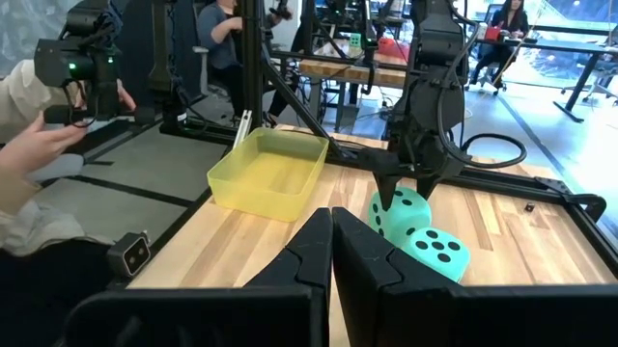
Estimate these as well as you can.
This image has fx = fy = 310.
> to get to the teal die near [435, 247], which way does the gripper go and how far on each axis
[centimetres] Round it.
right by 17, down by 20, forward by 28
